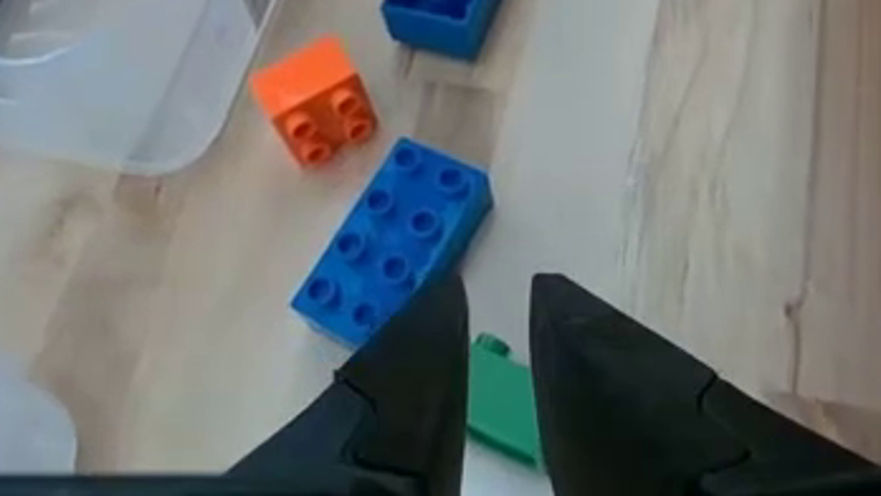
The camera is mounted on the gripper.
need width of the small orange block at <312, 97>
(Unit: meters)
roughly 0.032 m
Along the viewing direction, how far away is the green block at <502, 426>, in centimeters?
roughly 20.5 cm
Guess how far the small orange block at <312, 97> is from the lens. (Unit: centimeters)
roughly 26.1 cm
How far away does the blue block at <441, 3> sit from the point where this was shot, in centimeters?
roughly 28.5 cm
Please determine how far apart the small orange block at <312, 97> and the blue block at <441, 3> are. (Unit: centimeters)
roughly 5.9 cm
